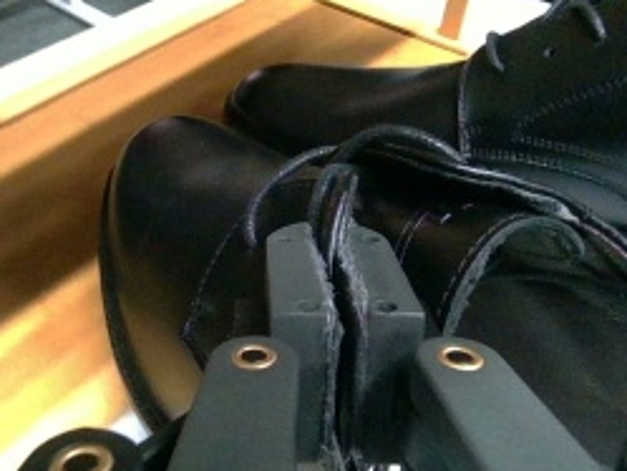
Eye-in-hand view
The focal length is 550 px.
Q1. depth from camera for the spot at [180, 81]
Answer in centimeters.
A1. 37.8 centimeters.

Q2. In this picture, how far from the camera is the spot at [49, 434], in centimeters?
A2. 21.0 centimeters.

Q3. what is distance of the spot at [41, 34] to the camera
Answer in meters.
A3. 1.647 meters.

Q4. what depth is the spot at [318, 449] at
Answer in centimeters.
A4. 8.0 centimeters.

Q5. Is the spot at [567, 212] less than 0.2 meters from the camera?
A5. Yep.

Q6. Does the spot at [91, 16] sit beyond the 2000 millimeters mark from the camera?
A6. Nope.

